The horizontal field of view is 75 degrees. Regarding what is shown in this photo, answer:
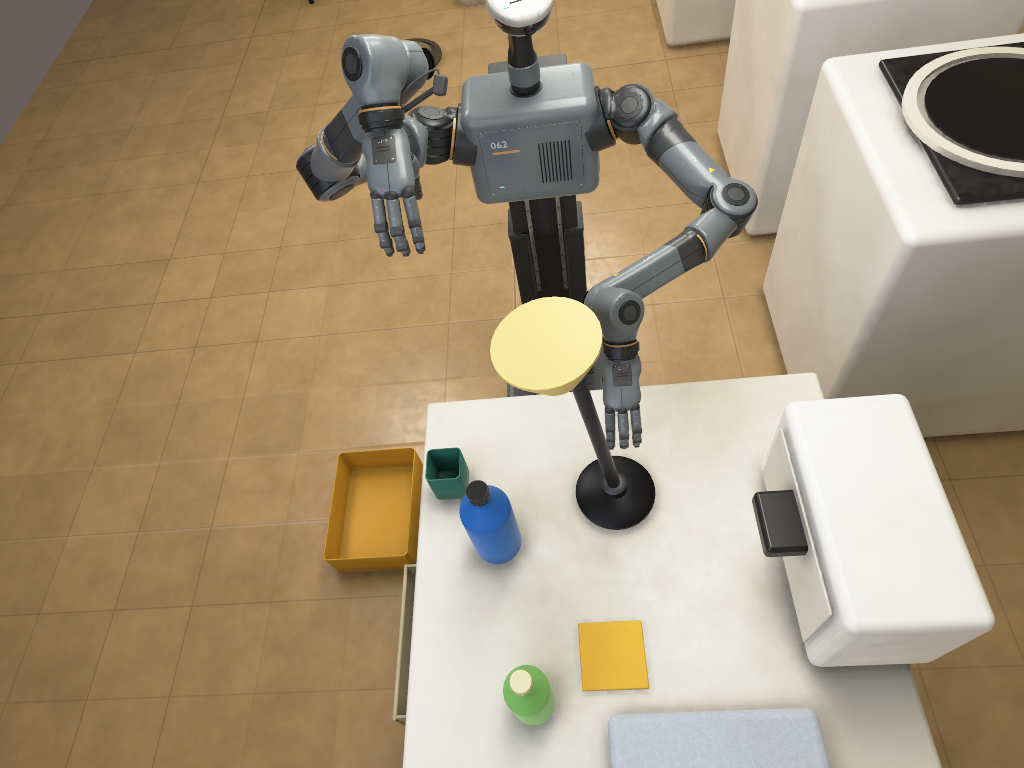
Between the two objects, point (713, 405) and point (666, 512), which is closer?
point (666, 512)

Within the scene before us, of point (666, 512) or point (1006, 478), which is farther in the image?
point (1006, 478)

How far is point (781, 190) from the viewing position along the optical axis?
2.821 meters

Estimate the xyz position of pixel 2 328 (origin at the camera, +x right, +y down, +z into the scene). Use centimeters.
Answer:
(-255.2, -27.8, 337.1)

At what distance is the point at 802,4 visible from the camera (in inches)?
86.43

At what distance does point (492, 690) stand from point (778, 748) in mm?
534

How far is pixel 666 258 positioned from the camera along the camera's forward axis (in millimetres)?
1253

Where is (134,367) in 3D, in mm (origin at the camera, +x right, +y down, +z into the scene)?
(-1744, -76, 3110)

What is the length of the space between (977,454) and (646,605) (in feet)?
5.505

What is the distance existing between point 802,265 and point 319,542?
6.575ft

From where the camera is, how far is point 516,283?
10.124 ft

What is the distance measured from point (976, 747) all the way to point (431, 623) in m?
1.637

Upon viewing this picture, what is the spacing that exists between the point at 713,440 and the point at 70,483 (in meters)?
2.628

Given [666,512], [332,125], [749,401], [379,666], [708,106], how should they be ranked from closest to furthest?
[332,125], [666,512], [749,401], [379,666], [708,106]

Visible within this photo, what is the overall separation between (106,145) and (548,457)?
3.981 metres

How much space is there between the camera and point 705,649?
133.6 centimetres

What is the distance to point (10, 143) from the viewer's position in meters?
4.308

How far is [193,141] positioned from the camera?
4052 millimetres

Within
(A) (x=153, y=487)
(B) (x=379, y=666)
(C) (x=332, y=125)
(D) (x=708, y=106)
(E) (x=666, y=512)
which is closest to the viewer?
(C) (x=332, y=125)

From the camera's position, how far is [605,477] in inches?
57.07

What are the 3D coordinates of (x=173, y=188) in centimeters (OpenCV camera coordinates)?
(-192.2, -111.0, 382.1)

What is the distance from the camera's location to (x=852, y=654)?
118.5 cm

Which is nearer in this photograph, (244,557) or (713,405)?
(713,405)
